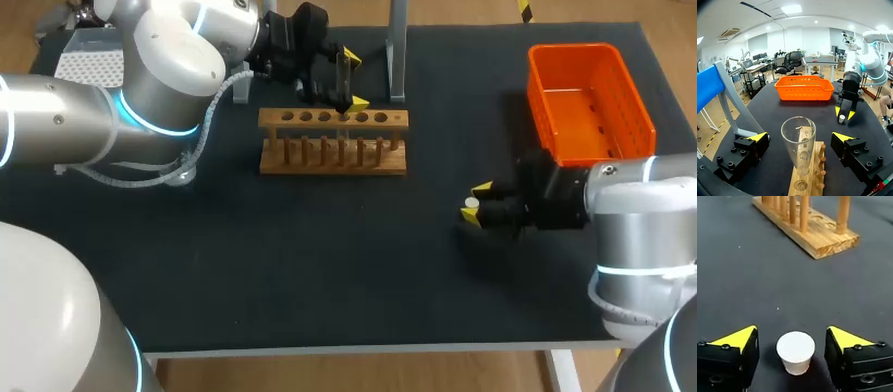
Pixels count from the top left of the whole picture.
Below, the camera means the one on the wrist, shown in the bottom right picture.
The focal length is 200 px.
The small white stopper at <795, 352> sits 11 centimetres from the camera.
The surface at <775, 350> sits 14 centimetres from the camera.
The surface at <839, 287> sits 18 centimetres from the camera.
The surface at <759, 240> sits 25 centimetres from the camera.
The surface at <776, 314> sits 16 centimetres from the camera.
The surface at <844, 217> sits 21 centimetres from the camera.
